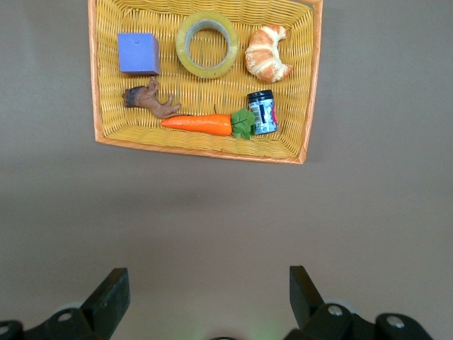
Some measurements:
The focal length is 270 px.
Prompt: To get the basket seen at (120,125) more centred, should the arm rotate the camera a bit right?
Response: no

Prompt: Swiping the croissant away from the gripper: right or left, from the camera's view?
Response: right

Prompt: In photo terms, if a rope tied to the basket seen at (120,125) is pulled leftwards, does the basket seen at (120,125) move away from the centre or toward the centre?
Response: away from the centre

